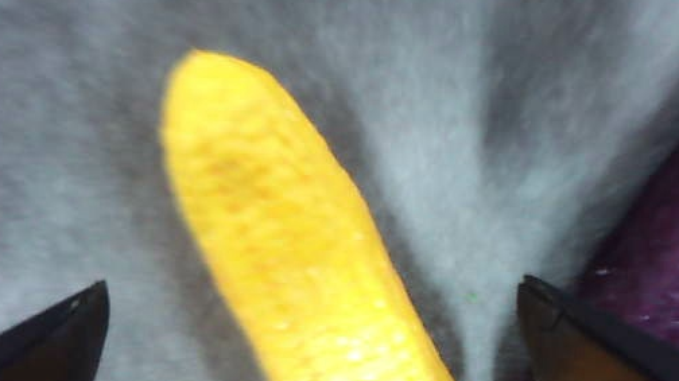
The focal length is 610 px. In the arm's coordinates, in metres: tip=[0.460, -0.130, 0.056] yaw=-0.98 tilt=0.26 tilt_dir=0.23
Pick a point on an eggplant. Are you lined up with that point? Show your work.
Eggplant: at (662, 272)
Spot straight below the gripper: (311, 290)
Error right in the image ~ 0.088 m
Error up in the image ~ 0.000 m
Image right, in the arm's axes = (cos(yaw), sin(yaw)) = (cos(-0.98), sin(-0.98)) = (0.557, -0.830)
Image up, in the arm's axes = (-sin(yaw), cos(yaw)) = (0.830, 0.557)
Move = error right * image right + error up * image up = 0.088 * (0.557, -0.830) + 0.000 * (0.830, 0.557) = (0.049, -0.073) m
Goal = tip + move = (0.460, -0.130) + (0.049, -0.073) = (0.509, -0.203) m
Distance to move = sqrt(0.049**2 + (-0.073)**2) = 0.088 m
Lined up (within 0.02 m)? 0.088 >= 0.02, so no
